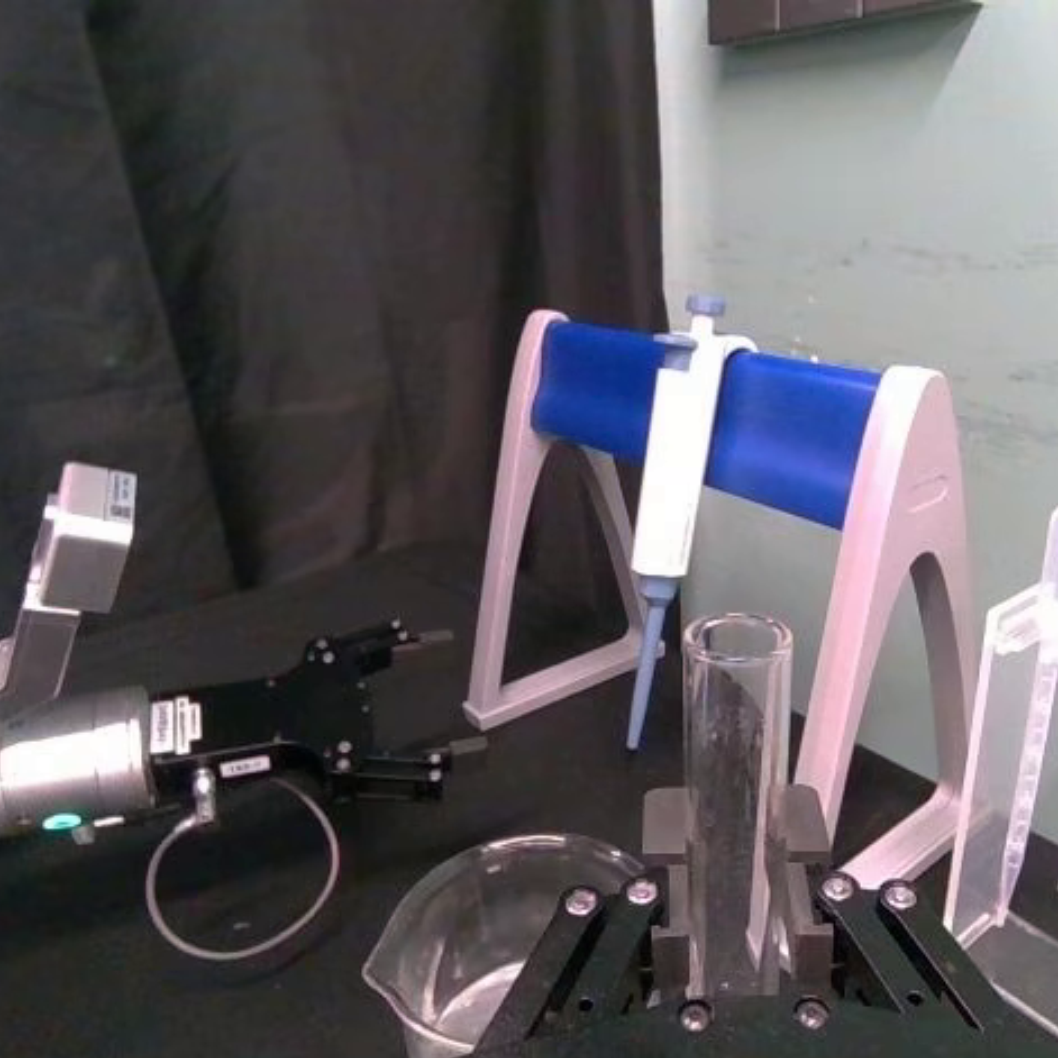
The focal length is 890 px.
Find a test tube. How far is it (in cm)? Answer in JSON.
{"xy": [726, 639], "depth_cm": 14.3}
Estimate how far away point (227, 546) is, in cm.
80.4
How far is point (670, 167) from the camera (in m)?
0.95
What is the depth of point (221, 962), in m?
0.43
